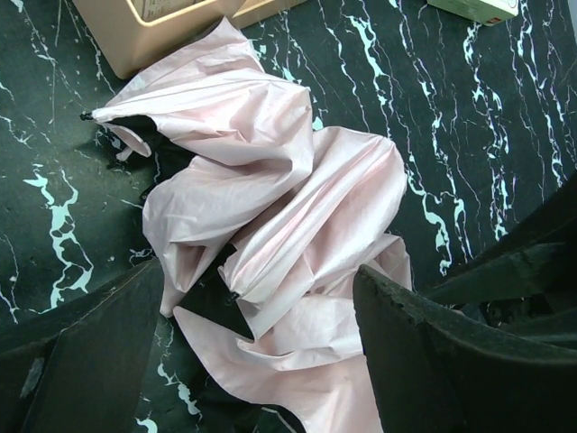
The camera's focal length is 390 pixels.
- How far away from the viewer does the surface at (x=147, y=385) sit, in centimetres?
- 28 centimetres, roughly.
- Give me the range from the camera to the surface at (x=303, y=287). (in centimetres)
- 19 centimetres or so.
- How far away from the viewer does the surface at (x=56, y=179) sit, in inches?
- Looks like 10 inches.
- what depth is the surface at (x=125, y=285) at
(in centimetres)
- About 11 centimetres.
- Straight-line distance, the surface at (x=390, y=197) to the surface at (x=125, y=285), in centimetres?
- It's about 15 centimetres.
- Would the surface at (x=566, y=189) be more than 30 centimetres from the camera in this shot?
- nope
